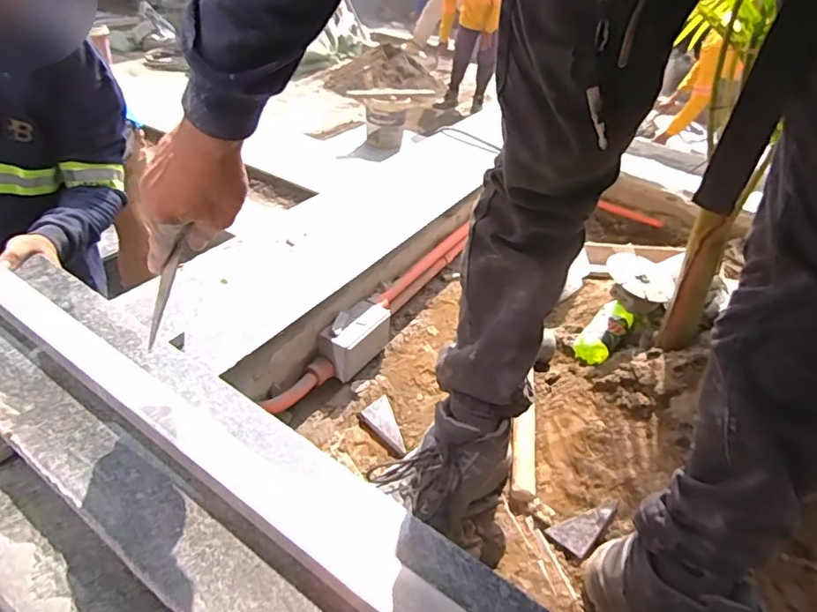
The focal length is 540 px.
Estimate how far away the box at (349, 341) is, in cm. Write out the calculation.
Opposite edges: (331, 363), (388, 309)
True span ≈ 12.6 cm
Span in the image = √((388 − 331)² + (363 − 309)²) = 79 px
Distance from the camera = focal length × true span / span in the image = 540 × 12.6 / 79 = 86.1 cm
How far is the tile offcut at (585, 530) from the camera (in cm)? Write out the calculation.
Opposite edges: (545, 534), (618, 504)
True span ≈ 10.0 cm
Span in the image = √((618 − 545)² + (534 − 504)²) = 79 px
Distance from the camera = focal length × true span / span in the image = 540 × 10.0 / 79 = 68.4 cm
